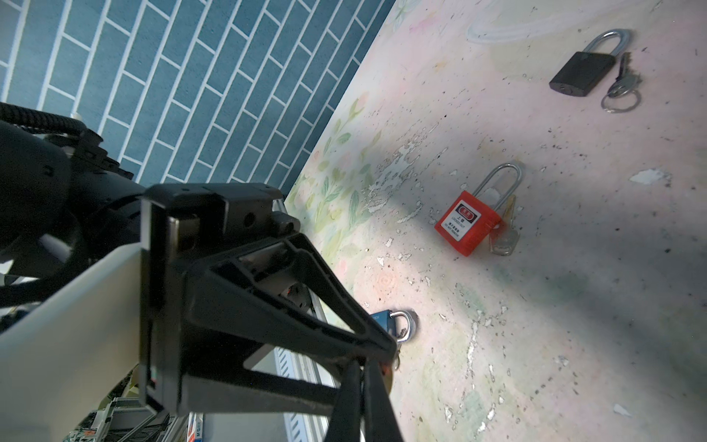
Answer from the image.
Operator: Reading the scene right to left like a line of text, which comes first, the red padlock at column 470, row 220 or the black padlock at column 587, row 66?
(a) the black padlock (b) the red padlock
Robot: (a) the black padlock
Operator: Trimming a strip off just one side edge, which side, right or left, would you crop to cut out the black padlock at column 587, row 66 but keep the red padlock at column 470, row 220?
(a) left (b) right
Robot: (b) right
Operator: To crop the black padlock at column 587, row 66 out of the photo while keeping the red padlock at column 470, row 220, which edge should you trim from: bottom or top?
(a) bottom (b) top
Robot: (b) top
